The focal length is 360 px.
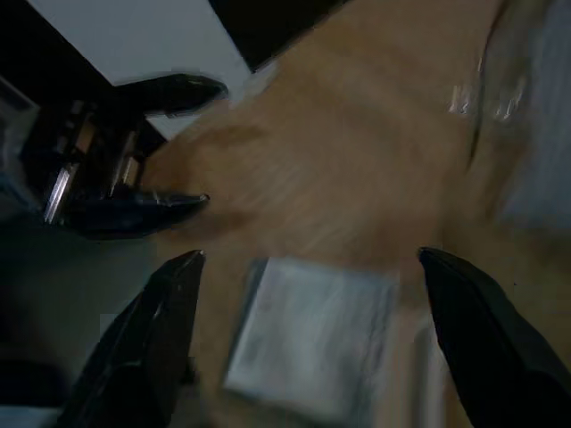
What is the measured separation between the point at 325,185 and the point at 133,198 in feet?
0.39

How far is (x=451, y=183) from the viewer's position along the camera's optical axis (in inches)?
7.84

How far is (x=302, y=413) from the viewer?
16.1cm

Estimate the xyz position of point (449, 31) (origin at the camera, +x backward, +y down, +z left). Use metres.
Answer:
(-0.270, -0.133, -0.124)

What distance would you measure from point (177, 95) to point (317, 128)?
0.11 m

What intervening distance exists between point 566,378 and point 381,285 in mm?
121

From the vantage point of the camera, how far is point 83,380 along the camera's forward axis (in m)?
0.06

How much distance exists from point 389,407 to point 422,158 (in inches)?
5.41

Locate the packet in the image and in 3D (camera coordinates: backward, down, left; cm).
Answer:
(312,339), at (-17.8, 6.5, -1.4)

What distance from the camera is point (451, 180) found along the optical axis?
20.0 cm

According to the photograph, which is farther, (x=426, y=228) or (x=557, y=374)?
(x=426, y=228)

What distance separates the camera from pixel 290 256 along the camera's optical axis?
0.22 m

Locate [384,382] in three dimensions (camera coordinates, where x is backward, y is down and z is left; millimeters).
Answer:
(-156, 75, -43)

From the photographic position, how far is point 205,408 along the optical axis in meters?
0.18

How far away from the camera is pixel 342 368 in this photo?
0.543ft

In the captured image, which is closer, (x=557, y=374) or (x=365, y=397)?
(x=557, y=374)

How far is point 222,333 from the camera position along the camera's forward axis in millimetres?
206

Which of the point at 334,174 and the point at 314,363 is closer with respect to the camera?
the point at 314,363
